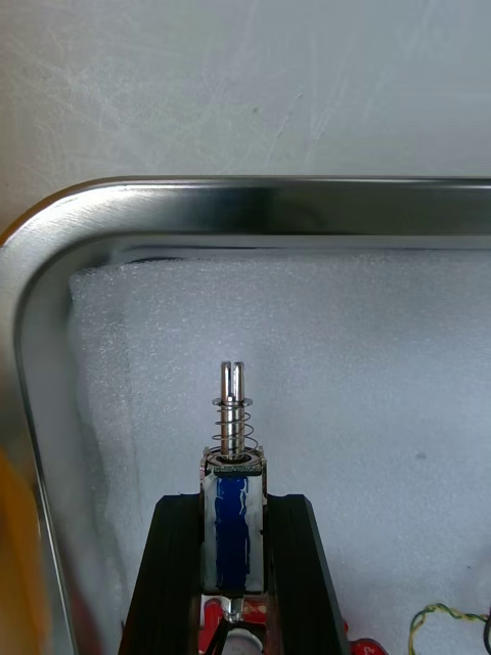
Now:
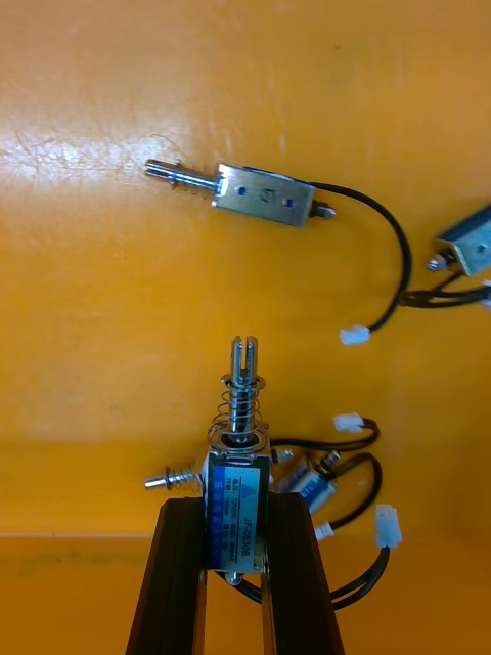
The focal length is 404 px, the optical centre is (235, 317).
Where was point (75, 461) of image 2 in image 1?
out of view
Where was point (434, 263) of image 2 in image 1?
out of view
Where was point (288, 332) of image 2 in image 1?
out of view
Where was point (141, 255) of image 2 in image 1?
out of view
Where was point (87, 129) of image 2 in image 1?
out of view
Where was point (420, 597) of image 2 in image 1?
out of view
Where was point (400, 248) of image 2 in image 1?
out of view
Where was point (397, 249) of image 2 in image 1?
out of view
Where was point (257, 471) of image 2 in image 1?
moved
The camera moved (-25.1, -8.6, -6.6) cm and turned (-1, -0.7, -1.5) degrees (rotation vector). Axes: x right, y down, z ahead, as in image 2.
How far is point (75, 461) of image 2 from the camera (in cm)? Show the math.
In image 1: out of view, so can't triangulate
Depth by eye ~ 17.1 cm
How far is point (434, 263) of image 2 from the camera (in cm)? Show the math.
In image 1: out of view, so can't triangulate
Depth by eye ~ 13.8 cm
